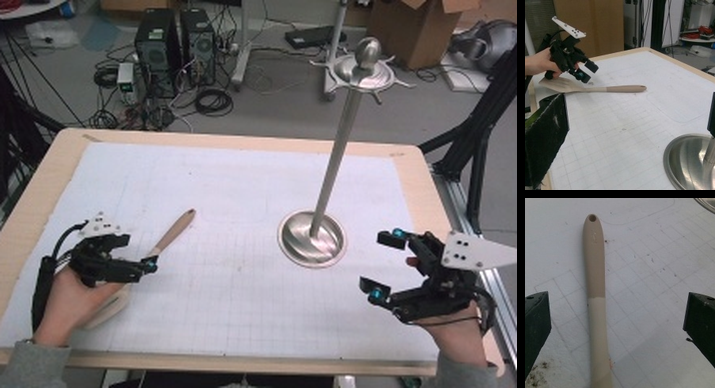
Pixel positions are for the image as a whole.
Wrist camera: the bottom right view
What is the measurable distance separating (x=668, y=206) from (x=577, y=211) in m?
0.141

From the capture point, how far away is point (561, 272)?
0.559 feet

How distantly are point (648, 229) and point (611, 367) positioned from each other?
0.584 ft

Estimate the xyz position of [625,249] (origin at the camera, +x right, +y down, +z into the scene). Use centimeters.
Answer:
(0.5, -5.1, 20.5)

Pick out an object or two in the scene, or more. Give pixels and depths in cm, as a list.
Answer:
- holed handle (596, 296): 16.2 cm

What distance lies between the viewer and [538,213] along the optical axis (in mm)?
210

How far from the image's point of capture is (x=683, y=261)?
213mm

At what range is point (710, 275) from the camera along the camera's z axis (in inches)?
8.23

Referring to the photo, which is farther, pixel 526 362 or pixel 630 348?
pixel 630 348

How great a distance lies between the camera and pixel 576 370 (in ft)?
0.418

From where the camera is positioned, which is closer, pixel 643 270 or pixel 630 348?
pixel 630 348

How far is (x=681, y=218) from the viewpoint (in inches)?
10.29

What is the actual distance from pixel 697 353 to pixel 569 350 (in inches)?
4.29

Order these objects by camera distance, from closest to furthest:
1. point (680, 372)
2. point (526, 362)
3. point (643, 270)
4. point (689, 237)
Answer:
point (526, 362) → point (680, 372) → point (643, 270) → point (689, 237)

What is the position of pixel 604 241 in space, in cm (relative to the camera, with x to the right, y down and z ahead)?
(-1.9, -6.2, 20.6)

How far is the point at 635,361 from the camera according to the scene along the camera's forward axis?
0.461 ft

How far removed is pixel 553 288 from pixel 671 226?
182 millimetres

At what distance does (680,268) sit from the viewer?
0.206m
